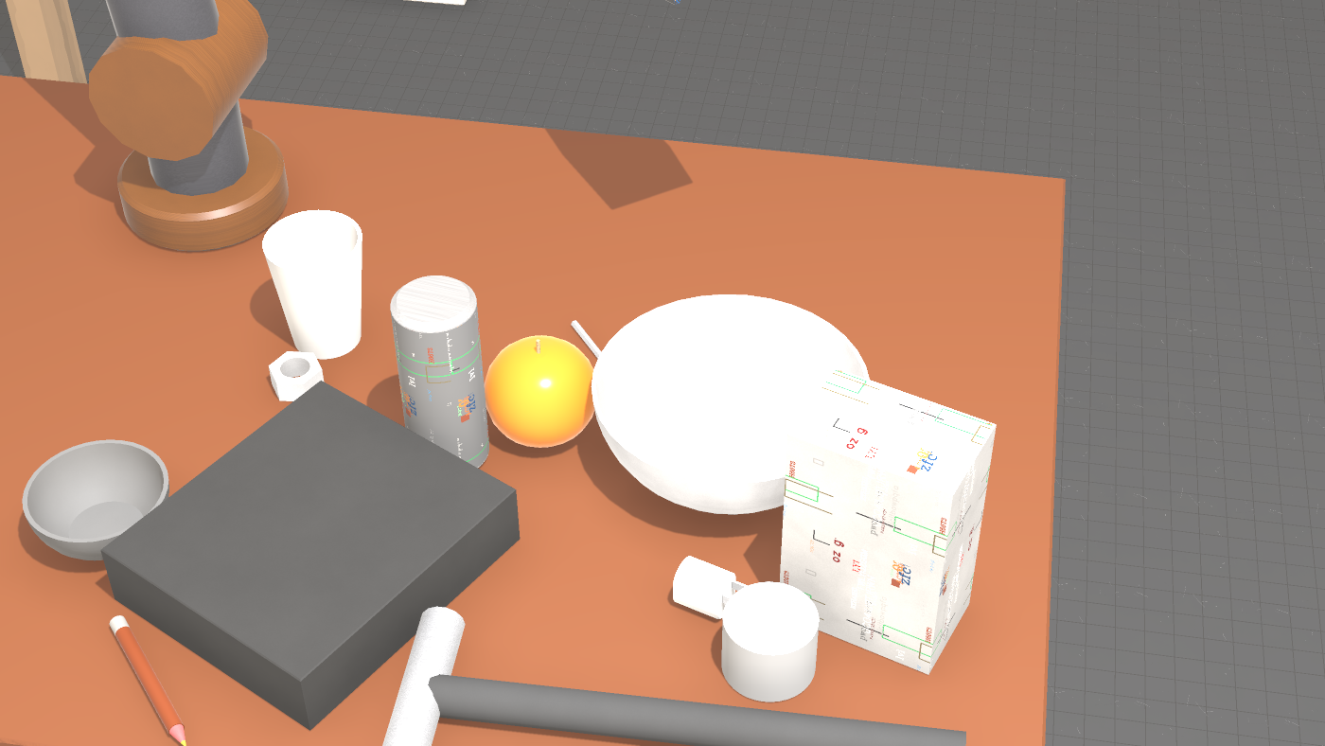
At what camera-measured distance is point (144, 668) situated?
3.816 feet

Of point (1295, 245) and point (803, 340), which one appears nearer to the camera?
point (803, 340)

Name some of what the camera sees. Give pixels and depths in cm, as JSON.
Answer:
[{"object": "box", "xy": [884, 515], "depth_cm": 110.3}, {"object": "plug", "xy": [704, 586], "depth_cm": 118.5}]

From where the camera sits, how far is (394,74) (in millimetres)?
2914

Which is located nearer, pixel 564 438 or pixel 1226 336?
pixel 564 438

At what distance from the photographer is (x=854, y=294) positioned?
1.427 metres

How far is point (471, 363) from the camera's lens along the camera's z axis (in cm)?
123.4

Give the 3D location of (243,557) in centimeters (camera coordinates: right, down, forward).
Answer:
(-24.9, 10.9, 117.9)

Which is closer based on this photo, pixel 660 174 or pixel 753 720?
pixel 753 720

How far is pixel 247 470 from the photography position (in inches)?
48.55

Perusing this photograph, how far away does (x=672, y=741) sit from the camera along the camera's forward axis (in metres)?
1.122

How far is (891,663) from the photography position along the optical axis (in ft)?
3.859

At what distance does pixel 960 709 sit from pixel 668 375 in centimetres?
31.2

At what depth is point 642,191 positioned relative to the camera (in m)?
1.519

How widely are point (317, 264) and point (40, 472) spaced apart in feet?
0.811

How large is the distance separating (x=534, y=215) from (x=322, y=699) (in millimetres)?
483

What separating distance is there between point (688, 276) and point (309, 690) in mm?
462

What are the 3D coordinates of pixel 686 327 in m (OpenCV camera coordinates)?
(0.016, -0.031, 1.326)
